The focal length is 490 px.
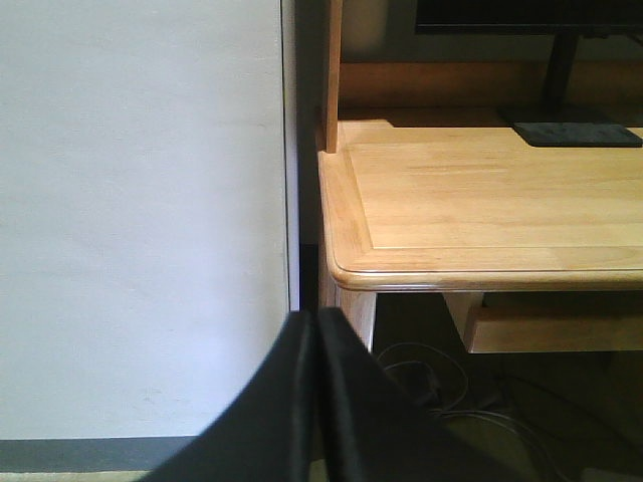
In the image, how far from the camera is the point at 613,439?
113.9 centimetres

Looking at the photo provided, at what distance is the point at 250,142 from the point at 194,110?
0.272ft

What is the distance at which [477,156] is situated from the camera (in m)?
0.702

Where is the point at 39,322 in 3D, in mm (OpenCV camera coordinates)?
(-430, 163, 792)

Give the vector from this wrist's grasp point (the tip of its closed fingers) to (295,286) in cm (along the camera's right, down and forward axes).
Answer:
(-2.6, 8.2, 71.2)

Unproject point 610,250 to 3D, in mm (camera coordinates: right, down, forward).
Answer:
(297, 31, 499)

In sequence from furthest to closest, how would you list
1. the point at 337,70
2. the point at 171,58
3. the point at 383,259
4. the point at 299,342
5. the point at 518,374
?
the point at 518,374
the point at 337,70
the point at 171,58
the point at 383,259
the point at 299,342

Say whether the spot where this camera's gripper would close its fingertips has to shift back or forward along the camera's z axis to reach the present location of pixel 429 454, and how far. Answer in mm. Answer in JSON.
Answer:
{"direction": "back", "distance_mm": 57}

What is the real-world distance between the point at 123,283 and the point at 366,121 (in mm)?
473

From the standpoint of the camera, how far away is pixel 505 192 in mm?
607

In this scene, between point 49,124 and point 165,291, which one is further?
point 165,291

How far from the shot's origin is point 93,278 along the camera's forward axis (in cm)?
76.8

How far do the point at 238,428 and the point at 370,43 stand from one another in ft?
2.910

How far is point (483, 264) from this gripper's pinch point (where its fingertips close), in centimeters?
39.3

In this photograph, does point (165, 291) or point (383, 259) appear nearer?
point (383, 259)

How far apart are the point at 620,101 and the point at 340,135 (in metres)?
0.537

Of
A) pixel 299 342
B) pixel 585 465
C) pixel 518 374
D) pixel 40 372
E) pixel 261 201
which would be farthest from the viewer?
pixel 518 374

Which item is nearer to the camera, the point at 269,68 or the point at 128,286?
the point at 269,68

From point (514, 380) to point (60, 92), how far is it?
1.208 meters

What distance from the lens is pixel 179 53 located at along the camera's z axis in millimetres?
589

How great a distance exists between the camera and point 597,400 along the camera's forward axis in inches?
48.64

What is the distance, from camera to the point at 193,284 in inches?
31.35

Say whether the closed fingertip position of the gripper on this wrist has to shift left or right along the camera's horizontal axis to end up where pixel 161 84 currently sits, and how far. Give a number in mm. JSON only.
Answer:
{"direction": "left", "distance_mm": 184}

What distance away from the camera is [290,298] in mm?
839

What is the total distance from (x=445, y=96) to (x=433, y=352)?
2.451 feet

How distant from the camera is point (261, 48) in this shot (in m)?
0.654

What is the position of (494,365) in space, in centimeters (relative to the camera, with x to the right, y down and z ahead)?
(48.3, 38.3, 132.0)
